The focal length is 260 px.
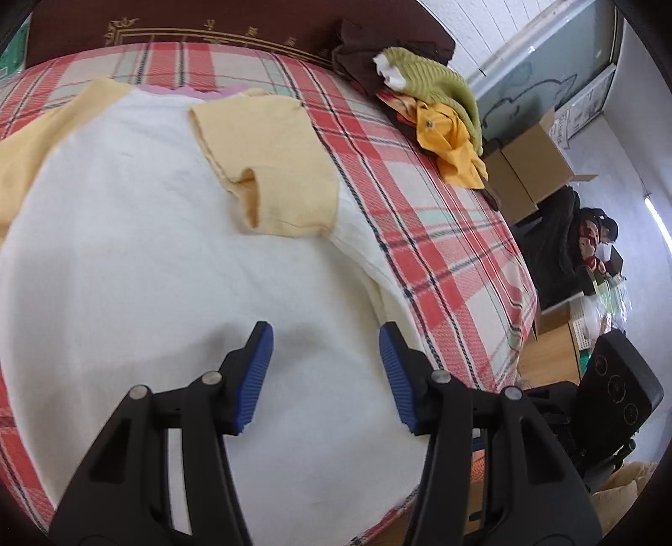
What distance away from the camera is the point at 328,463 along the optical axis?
0.127m

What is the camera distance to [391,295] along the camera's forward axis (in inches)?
6.87

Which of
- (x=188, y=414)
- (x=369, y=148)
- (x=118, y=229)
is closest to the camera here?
(x=188, y=414)

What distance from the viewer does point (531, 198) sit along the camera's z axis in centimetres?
92.8

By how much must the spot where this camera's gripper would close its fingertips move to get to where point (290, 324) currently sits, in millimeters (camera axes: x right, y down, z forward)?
(-23, 0, 24)

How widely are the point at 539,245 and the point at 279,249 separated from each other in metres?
1.788

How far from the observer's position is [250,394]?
0.261 ft

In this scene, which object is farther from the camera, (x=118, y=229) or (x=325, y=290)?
(x=325, y=290)

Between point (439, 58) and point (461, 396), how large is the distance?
0.694 m

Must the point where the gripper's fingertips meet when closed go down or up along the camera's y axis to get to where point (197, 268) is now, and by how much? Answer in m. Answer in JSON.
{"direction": "up", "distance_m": 0.034}

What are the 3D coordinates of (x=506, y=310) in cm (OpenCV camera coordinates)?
(28.0, 6.9, 33.1)

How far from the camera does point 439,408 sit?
6.6 cm

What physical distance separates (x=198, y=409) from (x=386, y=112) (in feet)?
1.471

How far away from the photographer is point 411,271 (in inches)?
9.67

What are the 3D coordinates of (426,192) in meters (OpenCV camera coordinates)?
(0.138, -0.104, 0.334)

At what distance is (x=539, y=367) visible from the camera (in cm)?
88.2

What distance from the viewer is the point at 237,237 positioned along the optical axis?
0.525ft

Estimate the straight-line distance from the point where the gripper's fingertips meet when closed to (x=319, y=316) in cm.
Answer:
3.7

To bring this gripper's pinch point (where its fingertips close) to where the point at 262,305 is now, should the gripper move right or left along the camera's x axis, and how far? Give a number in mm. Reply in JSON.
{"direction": "left", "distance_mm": 39}

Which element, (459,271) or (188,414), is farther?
(459,271)

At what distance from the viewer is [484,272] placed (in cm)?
33.9

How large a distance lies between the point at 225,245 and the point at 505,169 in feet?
4.394

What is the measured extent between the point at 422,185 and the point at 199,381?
13.97 inches

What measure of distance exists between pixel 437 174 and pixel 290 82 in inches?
10.92

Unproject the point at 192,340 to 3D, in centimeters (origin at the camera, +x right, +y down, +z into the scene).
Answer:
(-7.2, 3.9, 12.0)

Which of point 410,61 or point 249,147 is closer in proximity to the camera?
point 249,147

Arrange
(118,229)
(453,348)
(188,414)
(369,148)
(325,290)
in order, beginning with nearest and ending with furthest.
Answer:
(188,414) < (118,229) < (325,290) < (453,348) < (369,148)
